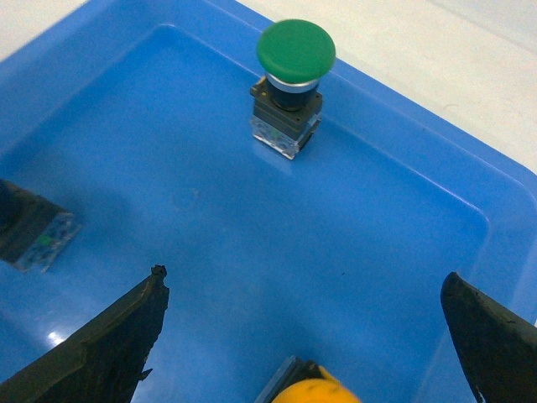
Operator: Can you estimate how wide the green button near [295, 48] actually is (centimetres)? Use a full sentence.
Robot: In reality, the green button near [295, 48] is 3.8 centimetres wide.
